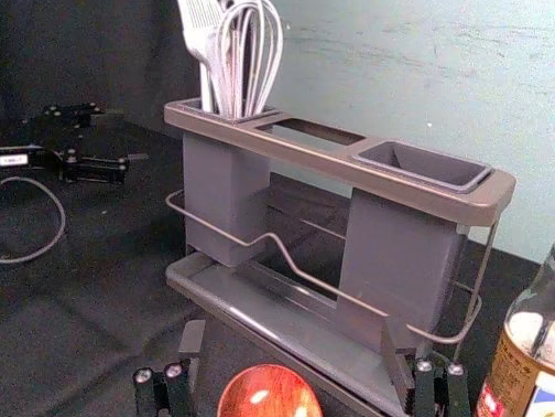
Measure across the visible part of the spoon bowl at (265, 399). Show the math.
True size ≈ 5.6 cm
Edges: (217, 404), (312, 388)
Size in pixels = √((312 - 217)² + (404 - 388)²) = 96 px
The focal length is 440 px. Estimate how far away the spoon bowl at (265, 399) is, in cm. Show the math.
Depth = focal length · true size / size in pixels = 440 · 5.6 / 96 = 25.7 cm
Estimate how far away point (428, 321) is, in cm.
23.4
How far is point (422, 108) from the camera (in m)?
0.771
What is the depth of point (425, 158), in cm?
25.6
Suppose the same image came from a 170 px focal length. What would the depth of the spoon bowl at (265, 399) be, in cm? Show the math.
Depth = focal length · true size / size in pixels = 170 · 5.6 / 96 = 9.9 cm
